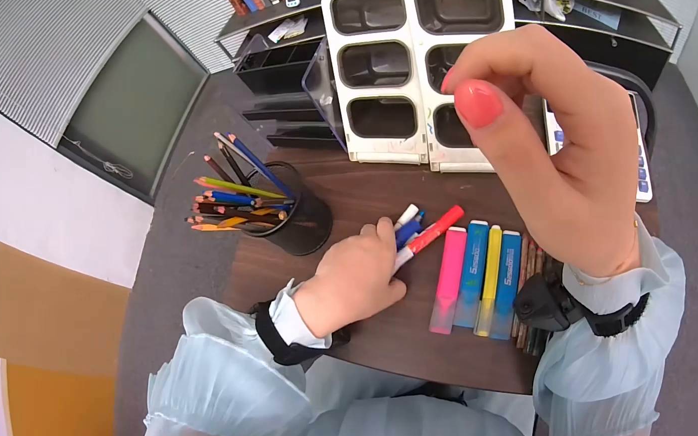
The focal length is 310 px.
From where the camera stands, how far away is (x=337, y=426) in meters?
0.266

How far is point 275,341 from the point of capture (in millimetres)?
260

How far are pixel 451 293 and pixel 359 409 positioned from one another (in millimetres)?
168

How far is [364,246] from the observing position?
29.3 cm

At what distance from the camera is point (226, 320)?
0.946ft

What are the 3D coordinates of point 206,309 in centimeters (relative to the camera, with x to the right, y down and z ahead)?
(-16.2, 10.3, 31.3)

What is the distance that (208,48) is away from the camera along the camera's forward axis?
1.724 m

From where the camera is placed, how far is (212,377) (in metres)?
0.231

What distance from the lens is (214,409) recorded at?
21.8 centimetres

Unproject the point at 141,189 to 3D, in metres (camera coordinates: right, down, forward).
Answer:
(-1.250, -0.180, 1.555)

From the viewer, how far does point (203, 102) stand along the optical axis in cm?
177.0

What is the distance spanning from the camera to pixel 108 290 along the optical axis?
1294mm

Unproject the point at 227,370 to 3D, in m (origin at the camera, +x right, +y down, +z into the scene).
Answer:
(-0.109, 0.137, 0.238)
